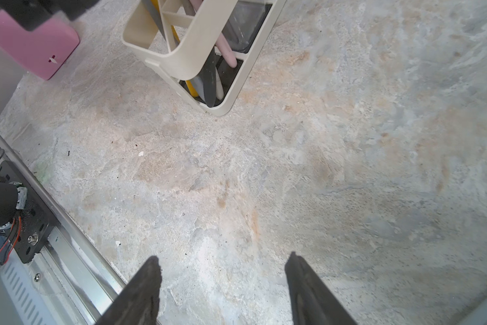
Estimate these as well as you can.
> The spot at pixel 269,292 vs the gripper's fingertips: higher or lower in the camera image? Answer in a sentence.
The spot at pixel 269,292 is lower in the camera image.
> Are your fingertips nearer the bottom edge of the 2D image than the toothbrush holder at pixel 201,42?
Yes.
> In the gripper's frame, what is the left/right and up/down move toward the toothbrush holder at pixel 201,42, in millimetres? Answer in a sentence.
It's 21 mm to the left and 72 mm up.
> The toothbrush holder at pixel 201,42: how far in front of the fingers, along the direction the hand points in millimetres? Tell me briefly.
Looks like 146 mm.
